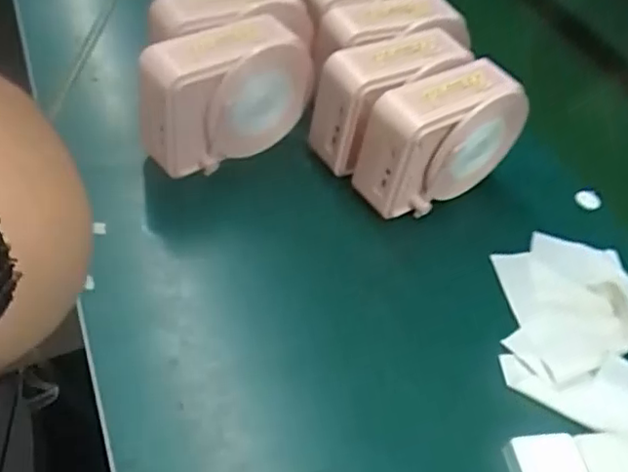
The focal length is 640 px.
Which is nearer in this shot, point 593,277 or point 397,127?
point 397,127

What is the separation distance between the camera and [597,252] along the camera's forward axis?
511 mm

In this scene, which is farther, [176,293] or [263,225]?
[263,225]

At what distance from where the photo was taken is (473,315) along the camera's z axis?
1.485 feet

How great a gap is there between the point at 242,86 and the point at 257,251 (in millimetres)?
123

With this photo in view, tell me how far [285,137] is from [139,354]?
0.226 metres

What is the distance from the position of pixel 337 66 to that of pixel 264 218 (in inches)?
5.00

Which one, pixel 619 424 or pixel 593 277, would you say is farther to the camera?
pixel 593 277

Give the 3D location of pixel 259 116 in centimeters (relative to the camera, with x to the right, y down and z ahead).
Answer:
(-4.3, -9.5, 51.1)

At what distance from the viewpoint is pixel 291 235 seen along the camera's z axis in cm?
48.2

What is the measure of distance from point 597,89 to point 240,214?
813 mm

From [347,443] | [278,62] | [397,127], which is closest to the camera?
[347,443]

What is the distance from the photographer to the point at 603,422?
0.405m

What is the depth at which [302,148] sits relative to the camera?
0.544 meters

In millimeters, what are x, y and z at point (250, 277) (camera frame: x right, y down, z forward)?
(-45, 29, 452)

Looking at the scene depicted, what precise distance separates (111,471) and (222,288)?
0.140 metres

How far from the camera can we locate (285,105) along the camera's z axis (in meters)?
0.515

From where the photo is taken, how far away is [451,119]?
45.2 centimetres

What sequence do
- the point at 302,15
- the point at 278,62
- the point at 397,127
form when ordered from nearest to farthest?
the point at 397,127 → the point at 278,62 → the point at 302,15

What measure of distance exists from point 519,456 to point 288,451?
0.135 m

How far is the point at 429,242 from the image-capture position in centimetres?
49.5

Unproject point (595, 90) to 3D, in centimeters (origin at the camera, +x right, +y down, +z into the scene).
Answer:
(47.1, -24.4, 107.5)

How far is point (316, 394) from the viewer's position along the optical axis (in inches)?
15.51
